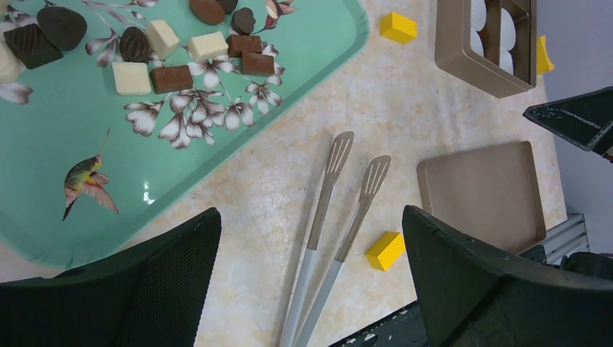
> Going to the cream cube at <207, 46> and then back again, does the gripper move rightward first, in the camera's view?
no
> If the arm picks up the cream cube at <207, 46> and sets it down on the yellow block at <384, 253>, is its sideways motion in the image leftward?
no
